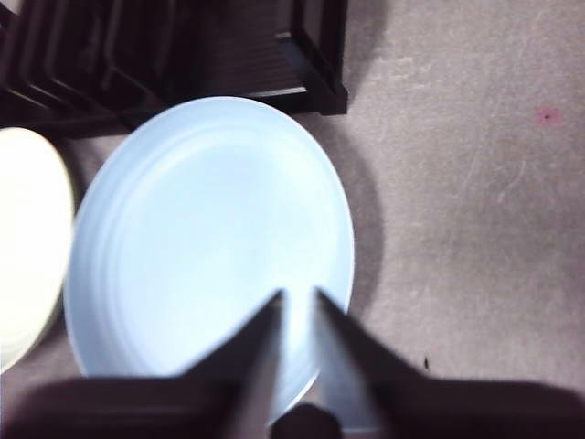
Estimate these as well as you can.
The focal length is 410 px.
1. What's the depth of pixel <174, 144> in this frame?
0.283 meters
2. Does pixel <93, 101> lie farther from the camera than pixel <569, 83>? True or false?
true
3. Give me the depth of pixel <408, 238>.
0.218 meters
4. Please give distance of pixel <223, 191> from pixel <569, 83>.
0.200 meters
5. Is pixel <331, 31> nearer to the point the photo was taken from than pixel <223, 191>? True or false?
true
6. Where along the depth axis is pixel <537, 120>, counting from the camera?
0.201 meters
